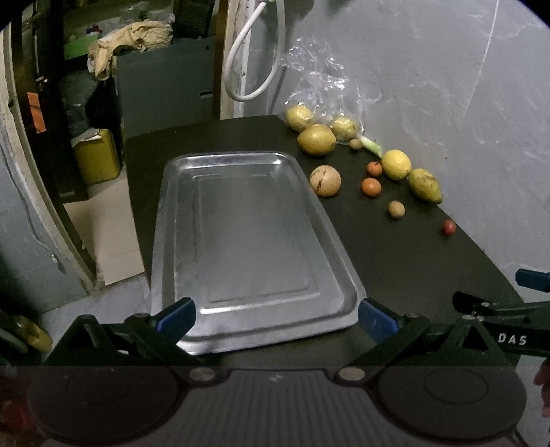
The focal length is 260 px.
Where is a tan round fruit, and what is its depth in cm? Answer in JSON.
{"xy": [325, 180], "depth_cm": 34.6}
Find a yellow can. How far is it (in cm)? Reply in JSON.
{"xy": [96, 156], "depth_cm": 124.7}
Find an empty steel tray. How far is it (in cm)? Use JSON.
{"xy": [254, 309], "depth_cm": 23.0}
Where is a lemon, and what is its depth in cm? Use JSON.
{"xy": [396, 164], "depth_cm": 40.9}
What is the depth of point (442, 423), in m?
0.034
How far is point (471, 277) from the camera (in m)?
0.301
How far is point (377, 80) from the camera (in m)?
0.431
